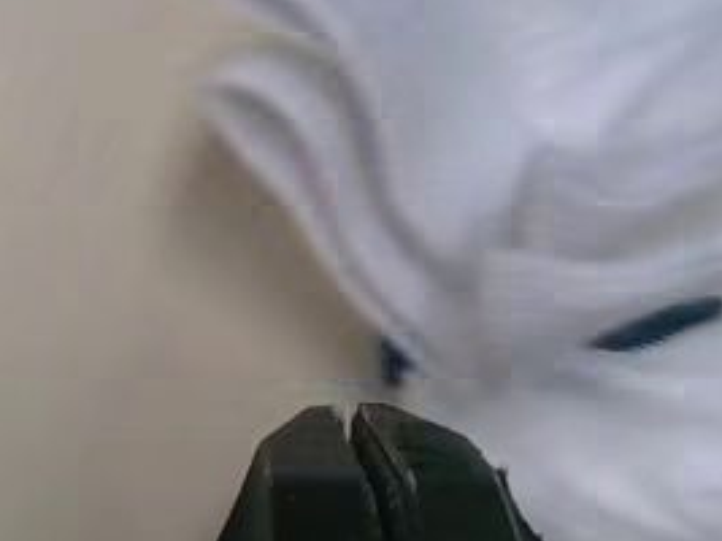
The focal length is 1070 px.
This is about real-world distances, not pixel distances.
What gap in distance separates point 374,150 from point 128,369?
0.04 metres

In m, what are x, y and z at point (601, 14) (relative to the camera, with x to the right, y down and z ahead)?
(0.030, -0.032, 0.140)

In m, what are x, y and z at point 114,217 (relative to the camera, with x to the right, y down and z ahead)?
(-0.031, -0.007, 0.135)

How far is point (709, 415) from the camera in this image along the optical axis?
0.12 meters

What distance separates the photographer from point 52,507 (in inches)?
4.58

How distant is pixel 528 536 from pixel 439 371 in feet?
0.13

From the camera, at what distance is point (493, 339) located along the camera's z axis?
0.367ft

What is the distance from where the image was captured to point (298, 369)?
12.4 centimetres

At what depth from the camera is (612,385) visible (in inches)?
4.45

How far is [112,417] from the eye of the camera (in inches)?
4.80

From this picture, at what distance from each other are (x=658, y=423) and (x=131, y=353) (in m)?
0.06

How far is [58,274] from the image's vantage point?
131 millimetres

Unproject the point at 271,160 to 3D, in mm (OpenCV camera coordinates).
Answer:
(-10, -13, 124)

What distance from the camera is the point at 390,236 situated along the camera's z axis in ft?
0.39

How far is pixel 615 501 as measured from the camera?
0.11 meters
